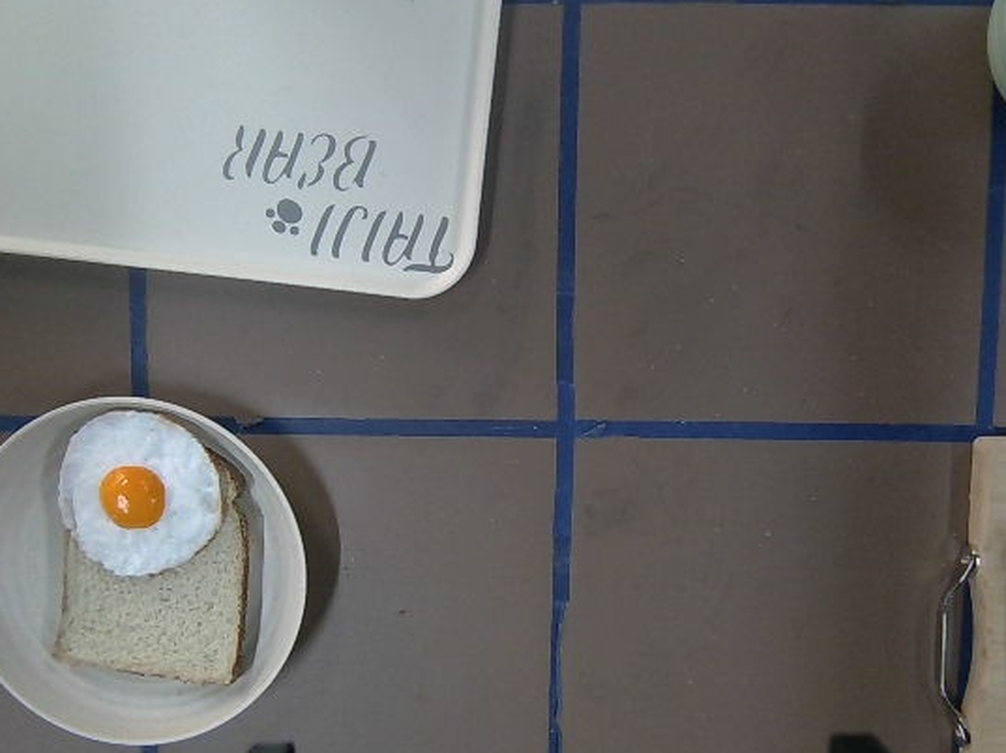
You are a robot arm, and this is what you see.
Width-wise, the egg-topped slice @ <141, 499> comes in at 3.5 inches.
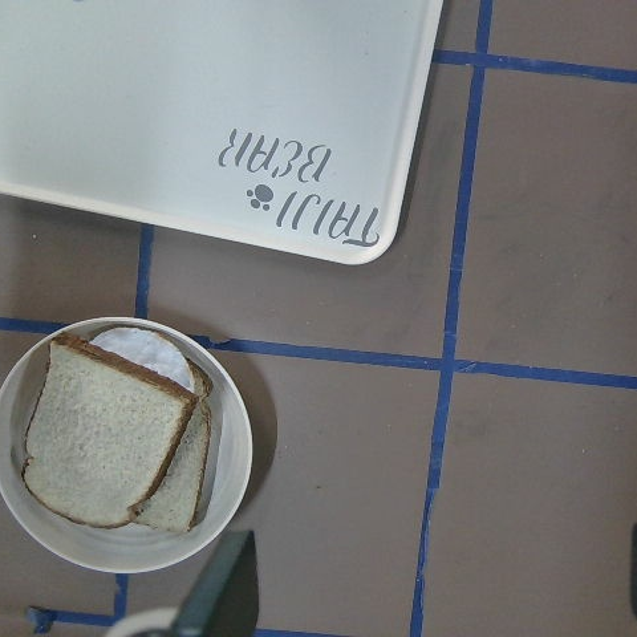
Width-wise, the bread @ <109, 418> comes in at 4.2 inches.
